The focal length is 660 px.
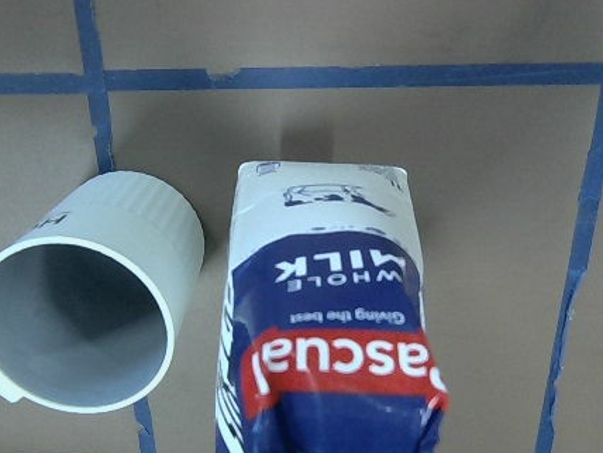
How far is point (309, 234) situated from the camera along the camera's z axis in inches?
7.51

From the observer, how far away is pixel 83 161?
33.7 centimetres

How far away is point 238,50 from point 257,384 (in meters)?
0.205

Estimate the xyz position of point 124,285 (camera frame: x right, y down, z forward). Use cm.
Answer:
(-9.7, 3.2, 35.7)

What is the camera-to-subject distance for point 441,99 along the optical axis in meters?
0.318

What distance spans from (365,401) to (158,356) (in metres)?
0.168

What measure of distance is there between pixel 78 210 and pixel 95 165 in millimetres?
64

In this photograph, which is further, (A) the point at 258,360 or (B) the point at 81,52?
(B) the point at 81,52

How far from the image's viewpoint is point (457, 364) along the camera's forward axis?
373 millimetres

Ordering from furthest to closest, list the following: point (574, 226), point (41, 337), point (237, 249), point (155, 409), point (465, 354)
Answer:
1. point (155, 409)
2. point (465, 354)
3. point (574, 226)
4. point (41, 337)
5. point (237, 249)

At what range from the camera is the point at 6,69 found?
0.321m

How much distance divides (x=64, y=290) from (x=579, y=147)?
0.267m

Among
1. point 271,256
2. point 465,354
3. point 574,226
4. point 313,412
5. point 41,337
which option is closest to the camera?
point 313,412

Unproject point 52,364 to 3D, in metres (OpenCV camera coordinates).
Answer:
(-0.114, 0.063, 0.296)

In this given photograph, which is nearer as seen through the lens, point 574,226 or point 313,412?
point 313,412

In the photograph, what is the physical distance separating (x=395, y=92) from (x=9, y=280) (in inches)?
7.67

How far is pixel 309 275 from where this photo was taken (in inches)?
6.74

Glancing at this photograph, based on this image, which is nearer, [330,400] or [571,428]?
[330,400]

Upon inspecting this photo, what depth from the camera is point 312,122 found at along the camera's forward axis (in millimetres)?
324

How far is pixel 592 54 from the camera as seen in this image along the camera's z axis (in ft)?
1.008

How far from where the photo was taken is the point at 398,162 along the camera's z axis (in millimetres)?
330

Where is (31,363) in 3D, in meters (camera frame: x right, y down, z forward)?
(-0.120, 0.061, 0.288)

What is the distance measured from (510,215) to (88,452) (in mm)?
294
